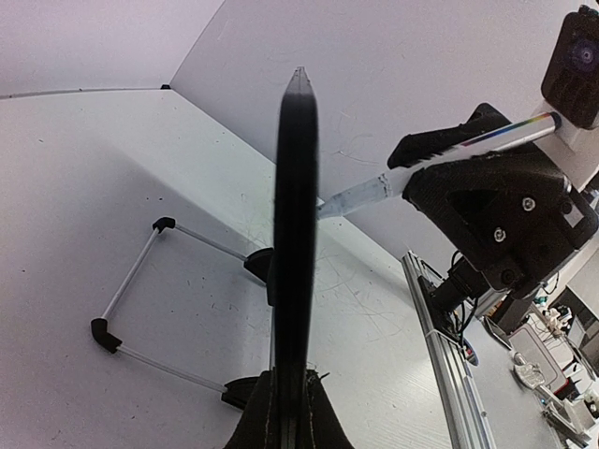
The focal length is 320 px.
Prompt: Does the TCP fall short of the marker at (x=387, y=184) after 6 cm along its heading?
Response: no

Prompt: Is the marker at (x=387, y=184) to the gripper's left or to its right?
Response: right

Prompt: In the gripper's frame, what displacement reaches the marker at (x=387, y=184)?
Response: right 3.6 cm / up 4.9 cm / forward 4.8 cm

